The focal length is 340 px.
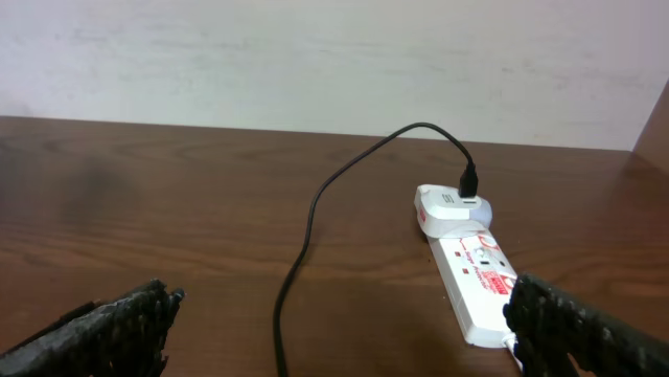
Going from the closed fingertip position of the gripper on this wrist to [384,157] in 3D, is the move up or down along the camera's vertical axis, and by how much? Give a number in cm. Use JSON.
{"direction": "up", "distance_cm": 8.2}

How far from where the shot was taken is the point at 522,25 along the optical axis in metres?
0.522

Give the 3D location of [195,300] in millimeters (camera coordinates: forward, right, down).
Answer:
(299, -119, 100)

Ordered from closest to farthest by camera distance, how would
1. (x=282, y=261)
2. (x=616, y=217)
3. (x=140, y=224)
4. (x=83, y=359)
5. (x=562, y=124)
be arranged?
(x=83, y=359) → (x=282, y=261) → (x=140, y=224) → (x=616, y=217) → (x=562, y=124)

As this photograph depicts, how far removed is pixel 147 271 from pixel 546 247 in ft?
1.380

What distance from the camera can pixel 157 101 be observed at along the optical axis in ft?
1.951

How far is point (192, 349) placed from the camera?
0.259 m

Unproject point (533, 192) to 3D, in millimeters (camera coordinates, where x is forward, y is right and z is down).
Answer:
(480, 288, 8)

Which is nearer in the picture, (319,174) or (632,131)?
(319,174)

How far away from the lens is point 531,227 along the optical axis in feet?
1.343

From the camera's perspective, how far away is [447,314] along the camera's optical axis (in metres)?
0.298

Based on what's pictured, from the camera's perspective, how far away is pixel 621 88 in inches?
22.46

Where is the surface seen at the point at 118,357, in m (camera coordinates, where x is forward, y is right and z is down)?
(0.072, -0.045, 0.036)

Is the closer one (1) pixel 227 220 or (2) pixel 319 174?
(1) pixel 227 220

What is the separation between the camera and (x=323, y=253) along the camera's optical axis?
35.6 centimetres

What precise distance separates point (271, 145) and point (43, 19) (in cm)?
40.2

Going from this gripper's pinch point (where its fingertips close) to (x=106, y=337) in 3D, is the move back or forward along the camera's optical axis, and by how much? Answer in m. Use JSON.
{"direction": "back", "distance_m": 0.026}

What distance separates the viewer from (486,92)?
1.900 feet

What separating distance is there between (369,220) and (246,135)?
0.306 m

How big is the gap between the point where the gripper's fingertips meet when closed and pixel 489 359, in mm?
231

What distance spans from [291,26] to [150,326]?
0.527 metres

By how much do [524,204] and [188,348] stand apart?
428mm

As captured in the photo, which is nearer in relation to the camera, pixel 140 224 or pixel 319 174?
pixel 140 224

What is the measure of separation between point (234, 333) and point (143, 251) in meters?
0.145

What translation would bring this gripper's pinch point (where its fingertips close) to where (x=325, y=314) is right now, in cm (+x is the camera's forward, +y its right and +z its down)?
(19.7, -0.5, 7.5)

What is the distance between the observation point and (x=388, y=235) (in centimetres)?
38.7

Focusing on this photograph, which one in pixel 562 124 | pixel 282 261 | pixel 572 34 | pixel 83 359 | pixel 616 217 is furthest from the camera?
pixel 562 124
